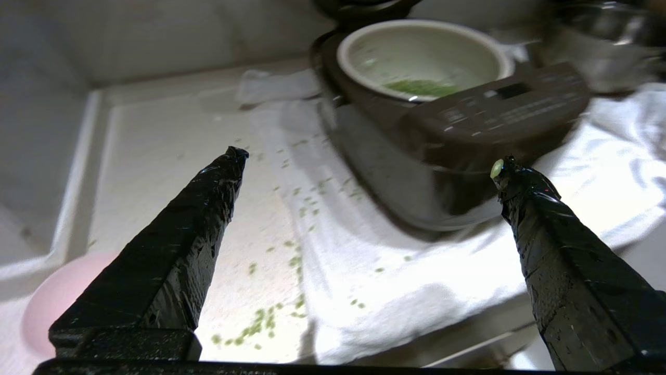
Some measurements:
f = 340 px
Prompt: From this vantage point, how far off is the point at (442, 59)? Answer in a sentence.
Response: The camera is separated from the point at (442, 59) by 57.1 cm.

Prompt: Using depth, how far is the point at (442, 59) from the point at (319, 325)? Answer in a sentence.
Response: The distance from the point at (442, 59) to the point at (319, 325) is 46.4 cm.

Prompt: For this image, determine the depth of the point at (573, 39). Answer in a sentence.
Response: The point at (573, 39) appears at a camera distance of 70.5 cm.

Prompt: What's the range from the camera to the point at (528, 149)? Answer in a sentence.
Response: The distance from the camera to the point at (528, 149) is 35.3 cm.

Prompt: what depth is the point at (412, 47) at
Answer in a sentence.
Response: From the viewpoint of this photo, the point at (412, 47) is 57.8 cm away.

Prompt: Tell me which of the point at (478, 108) and the point at (282, 276) sits nearer to the lens. Answer in a sentence.
Response: Looking at the point at (478, 108) and the point at (282, 276), the camera sits closer to the point at (478, 108).

